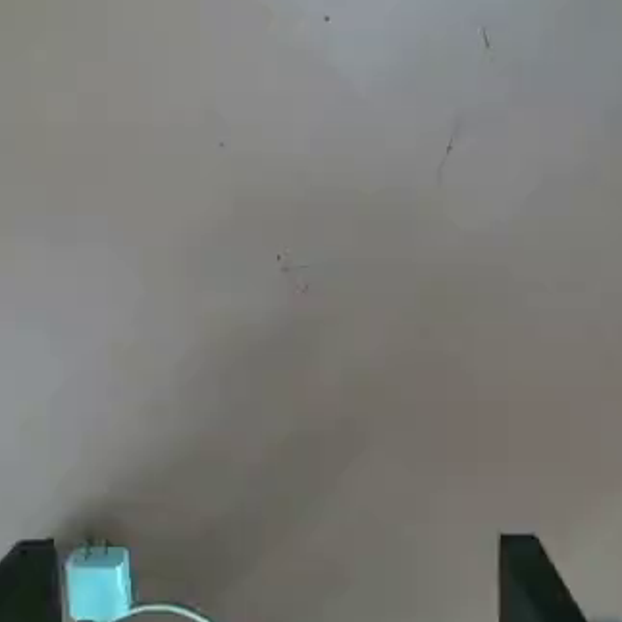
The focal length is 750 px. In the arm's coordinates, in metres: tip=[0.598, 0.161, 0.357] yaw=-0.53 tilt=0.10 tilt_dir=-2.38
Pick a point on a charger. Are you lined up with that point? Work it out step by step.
Charger: at (99, 570)
Spot straight below the gripper: (329, 250)
Gap right in the picture ≈ -0.165 m
Gap up in the picture ≈ -0.225 m
Picture right, in the arm's axes = (cos(yaw), sin(yaw)) = (cos(-0.53), sin(-0.53)) = (0.863, -0.506)
Picture up, in the arm's axes = (-sin(yaw), cos(yaw)) = (0.506, 0.863)
Move = gap right × picture right + gap up × picture up = -0.165 × (0.863, -0.506) + (-0.225) × (0.506, 0.863) = (-0.256, -0.111) m
New position = tip + move = (0.598, 0.161) + (-0.256, -0.111) = (0.342, 0.050) m
Length of the move = √((-0.256)² + (-0.111)²) = 0.279 m
Lined up (within 0.02 m)? 0.279 ≥ 0.02, so no
